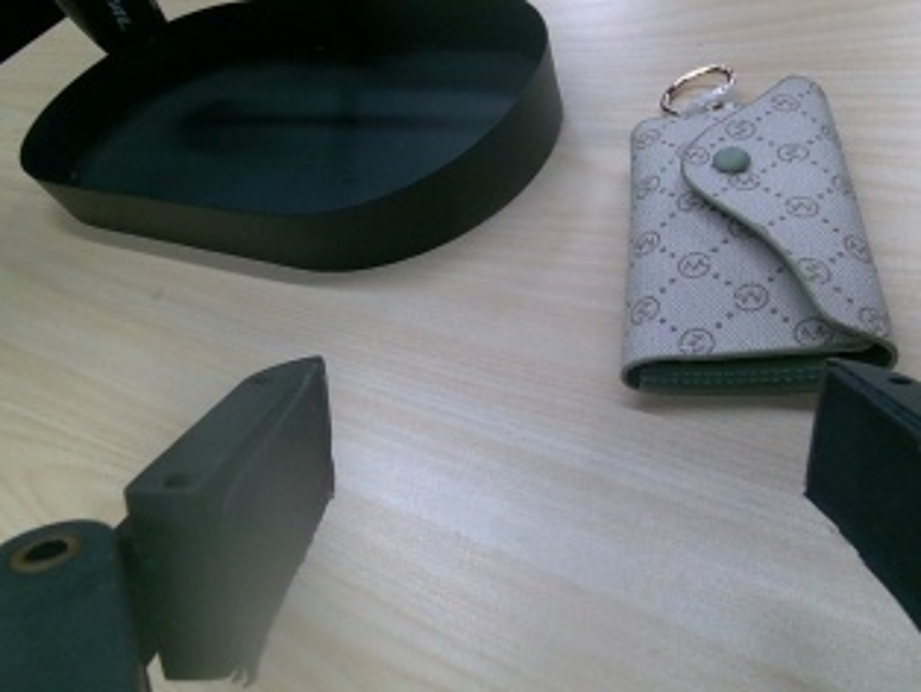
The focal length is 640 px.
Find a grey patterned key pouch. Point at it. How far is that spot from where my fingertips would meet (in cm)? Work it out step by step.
Where the fingertips would meet: at (562, 388), depth ≈ 11.2 cm
Grey patterned key pouch: at (752, 285), depth ≈ 16.4 cm
Ahead = object depth - fingertip depth = 16.4 - 11.2 = 5.2 cm
Right of the fingertips ≈ 5.3 cm
Down from the fingertips ≈ -2.3 cm
Straight-line distance = √(ahead² + right² + down²) = √(5.2² + 5.3² + (-2.3)²) = 7.8 cm
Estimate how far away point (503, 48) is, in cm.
29.8
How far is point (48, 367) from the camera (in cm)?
25.6
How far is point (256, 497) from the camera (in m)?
0.07
